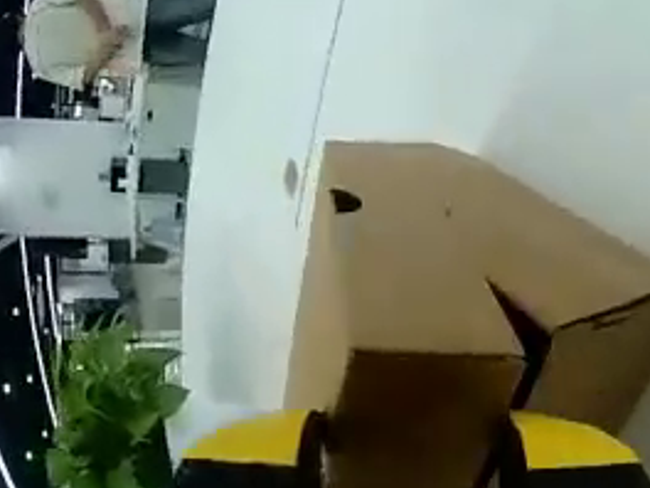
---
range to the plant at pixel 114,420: 66.3 cm
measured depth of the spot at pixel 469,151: 28.2 cm
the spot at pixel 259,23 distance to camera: 65.2 cm
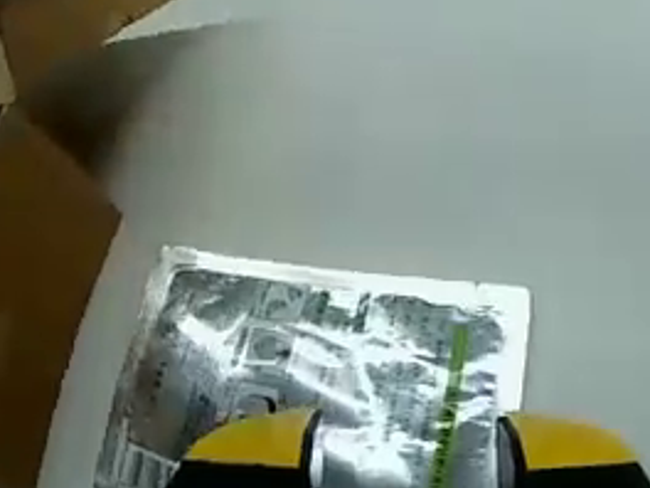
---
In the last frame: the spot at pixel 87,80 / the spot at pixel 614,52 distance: 33.9 cm
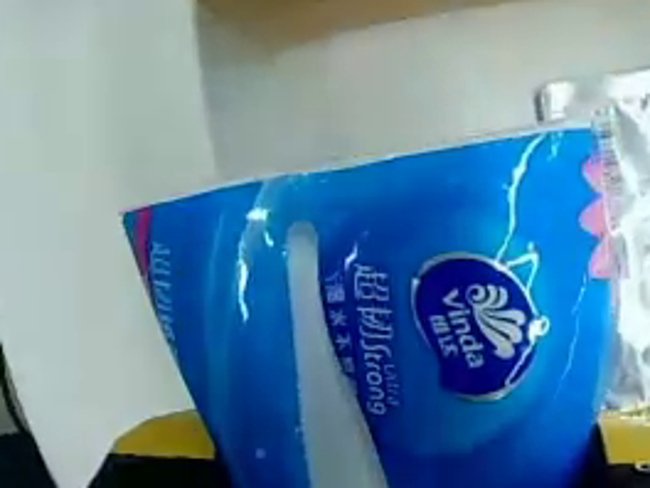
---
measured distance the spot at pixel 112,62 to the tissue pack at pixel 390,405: 18.6 cm
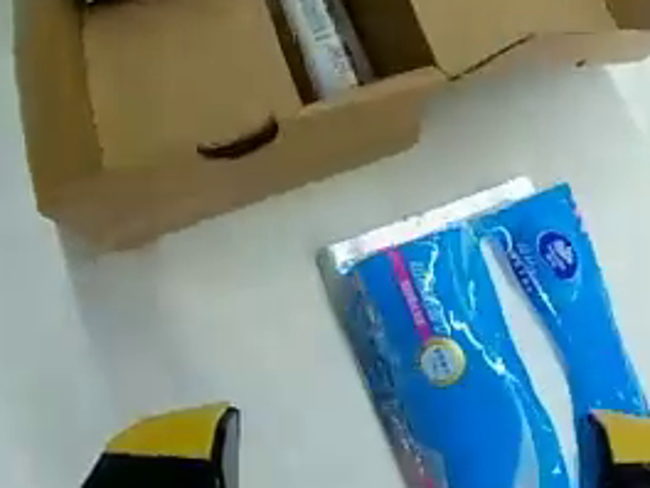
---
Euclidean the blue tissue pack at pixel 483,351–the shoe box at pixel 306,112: 10.5 cm
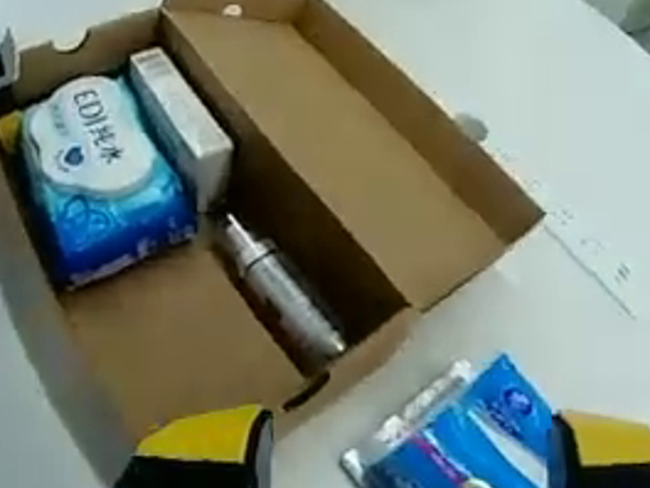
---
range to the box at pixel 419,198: 35.1 cm
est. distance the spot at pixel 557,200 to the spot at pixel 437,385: 24.9 cm
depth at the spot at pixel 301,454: 29.0 cm
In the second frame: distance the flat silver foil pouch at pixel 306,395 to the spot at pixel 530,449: 10.2 cm
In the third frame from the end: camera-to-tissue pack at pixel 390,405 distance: 7.6 cm
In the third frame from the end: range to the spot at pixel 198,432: 9.7 cm
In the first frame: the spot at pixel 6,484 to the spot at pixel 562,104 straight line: 652.1 cm
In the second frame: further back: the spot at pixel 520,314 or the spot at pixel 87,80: the spot at pixel 87,80
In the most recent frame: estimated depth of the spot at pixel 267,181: 31.5 cm
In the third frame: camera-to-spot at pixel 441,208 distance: 7.0 cm
